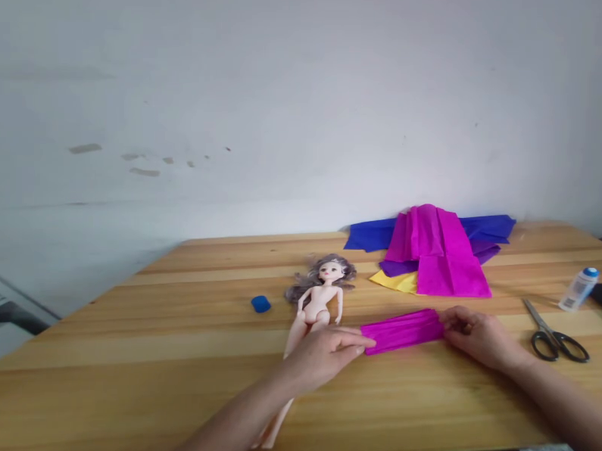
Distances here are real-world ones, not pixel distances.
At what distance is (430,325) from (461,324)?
0.047 metres

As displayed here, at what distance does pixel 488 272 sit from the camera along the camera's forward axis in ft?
1.386

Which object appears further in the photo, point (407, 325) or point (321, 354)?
point (407, 325)

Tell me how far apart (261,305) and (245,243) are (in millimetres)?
357

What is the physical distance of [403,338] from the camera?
34.1 cm

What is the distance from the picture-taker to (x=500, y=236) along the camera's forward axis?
0.505m

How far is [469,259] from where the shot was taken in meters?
0.443

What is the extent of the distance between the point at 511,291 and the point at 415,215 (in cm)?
34.6

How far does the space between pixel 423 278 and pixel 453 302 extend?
8.4 centimetres

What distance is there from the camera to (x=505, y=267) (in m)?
0.422

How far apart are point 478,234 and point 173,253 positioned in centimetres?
86.8

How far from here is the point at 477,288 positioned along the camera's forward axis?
37.9cm

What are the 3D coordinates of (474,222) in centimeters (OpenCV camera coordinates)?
(47.5, -0.9, 55.4)

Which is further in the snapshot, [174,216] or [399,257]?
[174,216]

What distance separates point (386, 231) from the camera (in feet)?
2.213

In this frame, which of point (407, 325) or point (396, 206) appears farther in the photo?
point (396, 206)

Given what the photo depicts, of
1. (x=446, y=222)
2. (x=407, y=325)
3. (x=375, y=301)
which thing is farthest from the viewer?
(x=446, y=222)

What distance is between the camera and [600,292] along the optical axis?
11.33 inches

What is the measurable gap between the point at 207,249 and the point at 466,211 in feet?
2.598

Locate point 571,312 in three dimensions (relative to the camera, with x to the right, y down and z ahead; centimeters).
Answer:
(44.9, 20.5, 28.3)

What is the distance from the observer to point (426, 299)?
1.333ft

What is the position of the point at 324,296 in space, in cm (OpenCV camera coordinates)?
(4.6, 17.7, 46.1)

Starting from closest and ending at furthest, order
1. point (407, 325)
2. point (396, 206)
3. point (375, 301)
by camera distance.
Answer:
point (407, 325) < point (375, 301) < point (396, 206)
